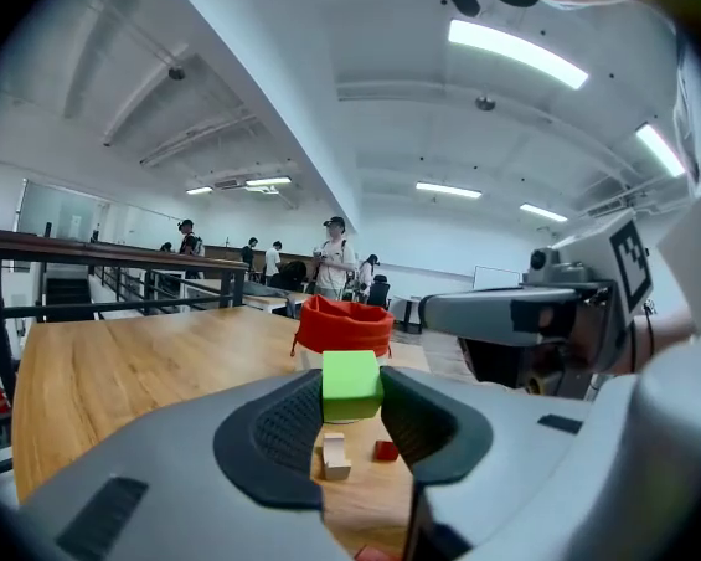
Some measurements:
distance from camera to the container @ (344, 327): 28.8 centimeters
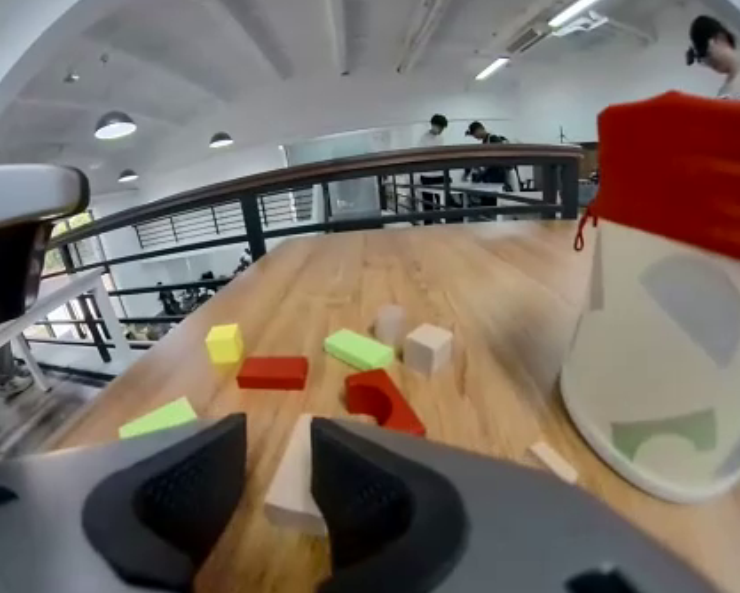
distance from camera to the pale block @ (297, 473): 12.0 centimeters
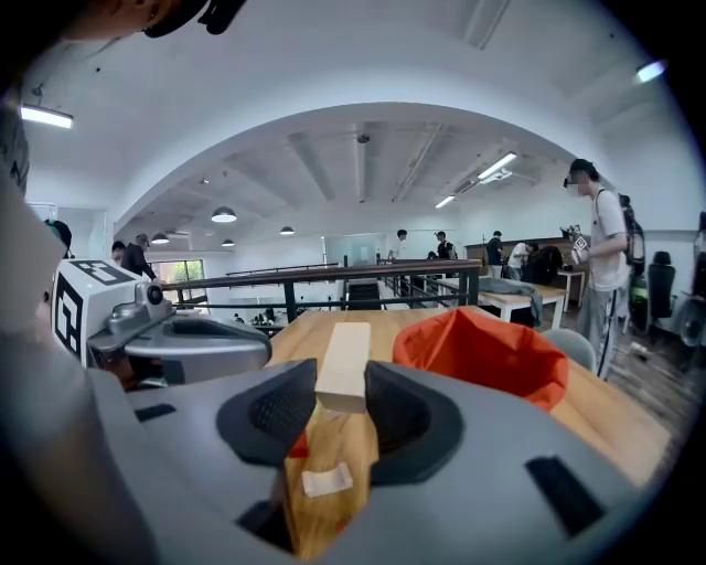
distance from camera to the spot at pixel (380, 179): 449.6 centimeters
